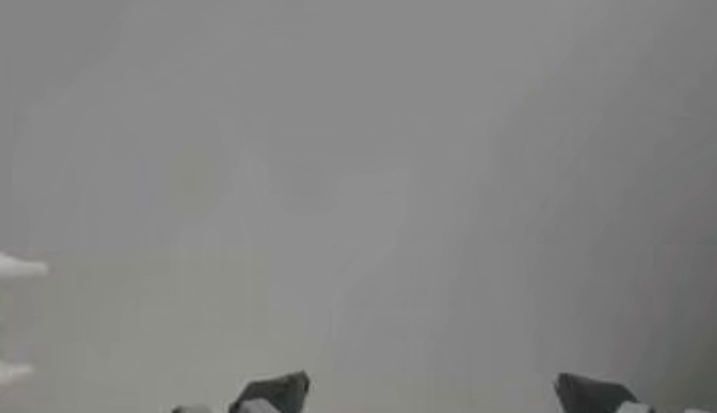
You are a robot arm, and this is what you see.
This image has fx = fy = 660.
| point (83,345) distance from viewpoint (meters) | 0.68 |
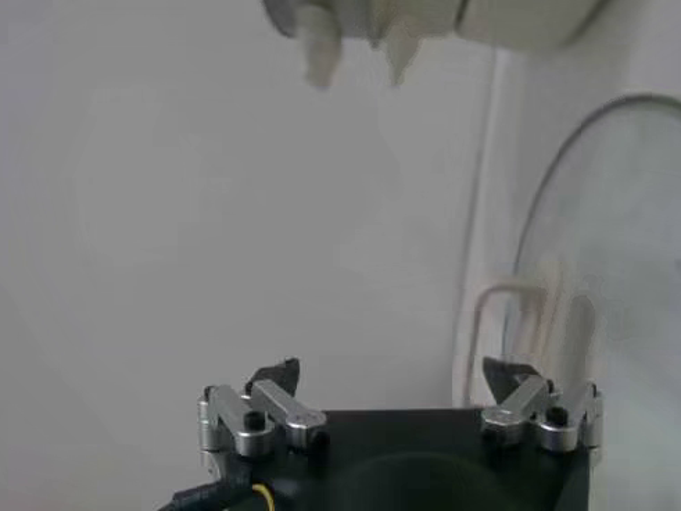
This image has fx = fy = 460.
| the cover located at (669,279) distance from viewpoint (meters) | 0.19 |
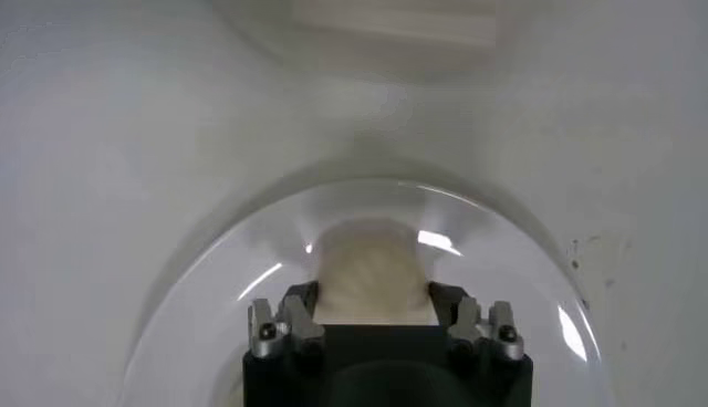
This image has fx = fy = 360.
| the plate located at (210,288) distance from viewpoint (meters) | 0.23 |
